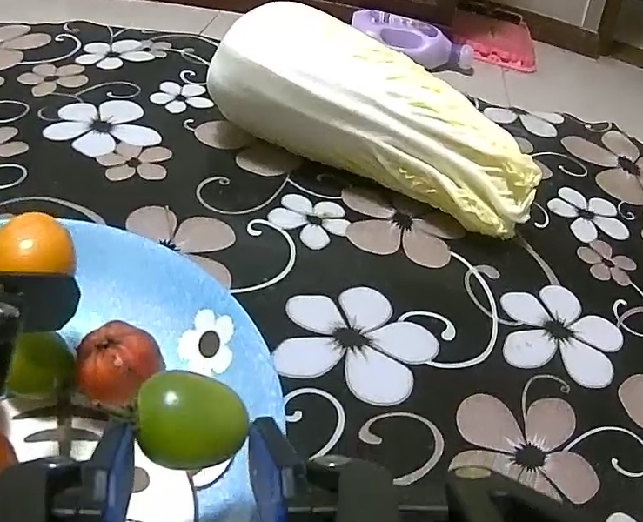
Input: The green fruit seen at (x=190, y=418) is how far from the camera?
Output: 13.9cm.
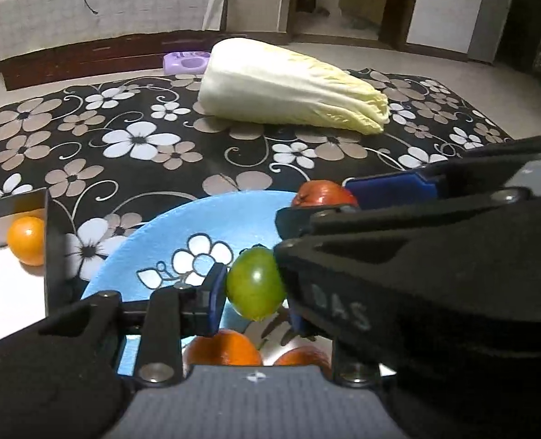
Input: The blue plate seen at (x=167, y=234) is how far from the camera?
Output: 20.0cm.
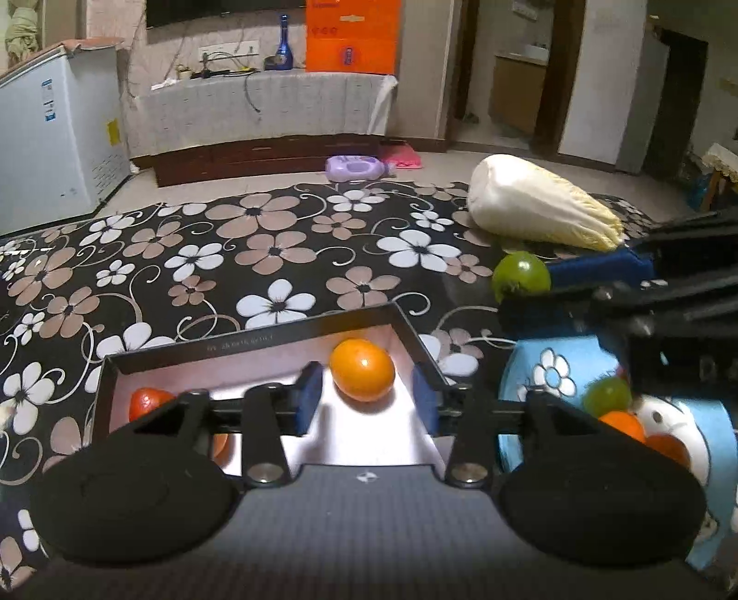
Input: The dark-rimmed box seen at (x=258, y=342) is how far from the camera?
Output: 18.1cm.
